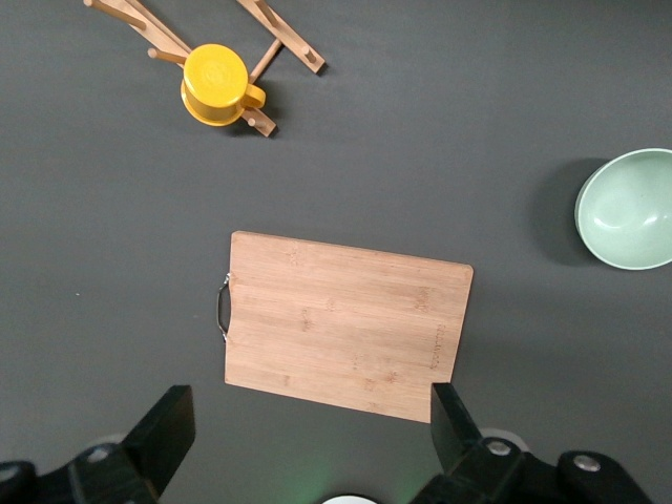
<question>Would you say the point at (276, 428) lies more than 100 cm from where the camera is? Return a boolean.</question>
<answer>false</answer>
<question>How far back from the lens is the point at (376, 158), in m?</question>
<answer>About 0.528 m.</answer>
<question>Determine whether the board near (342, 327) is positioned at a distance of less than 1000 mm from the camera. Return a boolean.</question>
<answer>true</answer>
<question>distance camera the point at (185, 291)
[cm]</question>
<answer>Looks like 61.0 cm.</answer>
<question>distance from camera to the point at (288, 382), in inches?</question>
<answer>Roughly 23.9 in.</answer>
